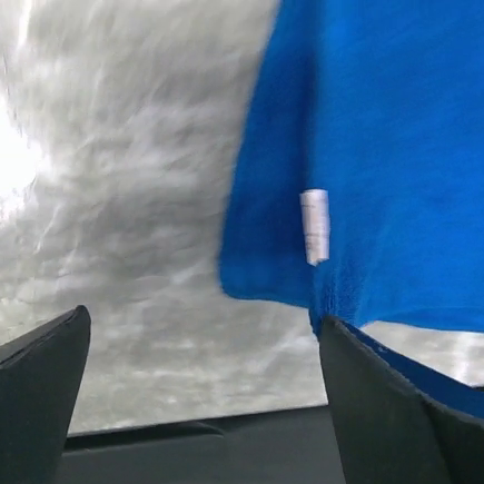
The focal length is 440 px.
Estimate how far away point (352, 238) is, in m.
0.207
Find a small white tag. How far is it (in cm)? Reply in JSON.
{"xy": [315, 199], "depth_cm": 19.1}
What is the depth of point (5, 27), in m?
0.143
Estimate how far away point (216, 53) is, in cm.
16.1
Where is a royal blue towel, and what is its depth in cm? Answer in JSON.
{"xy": [428, 114], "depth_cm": 18.7}
